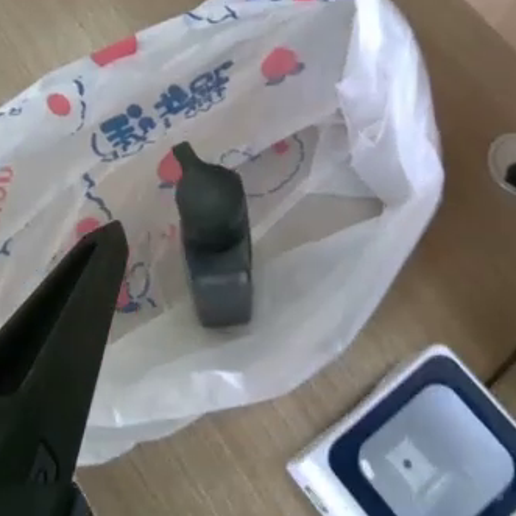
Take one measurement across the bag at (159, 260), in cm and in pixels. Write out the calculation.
True span ≈ 19.3 cm
Edge pixels: (69, 64), (228, 407)
Span in the image = √((228 - 69)² + (407 - 64)²) = 378 px
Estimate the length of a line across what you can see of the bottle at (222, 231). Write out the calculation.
True span ≈ 3.7 cm
Edge pixels: (181, 238), (250, 227)
Span in the image = √((250 - 181)² + (238 - 227)²) = 70 px
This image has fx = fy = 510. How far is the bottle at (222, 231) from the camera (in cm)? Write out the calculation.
Distance = focal length · true span / span in the image = 510 · 3.7 / 70 = 27.0 cm
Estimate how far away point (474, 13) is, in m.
0.46
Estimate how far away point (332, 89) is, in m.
0.34
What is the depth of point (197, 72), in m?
0.29
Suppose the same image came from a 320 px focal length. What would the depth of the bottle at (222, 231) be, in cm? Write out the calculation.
Distance = focal length · true span / span in the image = 320 · 3.7 / 70 = 16.9 cm
